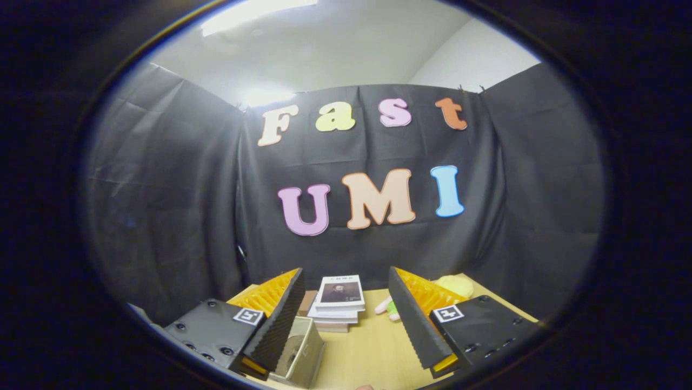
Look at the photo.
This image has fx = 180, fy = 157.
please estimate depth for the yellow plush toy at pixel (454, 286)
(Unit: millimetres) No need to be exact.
Roughly 509 millimetres from the viewpoint.

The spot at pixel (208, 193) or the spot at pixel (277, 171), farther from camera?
The spot at pixel (277, 171) lies farther out.

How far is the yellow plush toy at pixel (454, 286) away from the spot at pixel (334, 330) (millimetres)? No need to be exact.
About 463 millimetres apart.

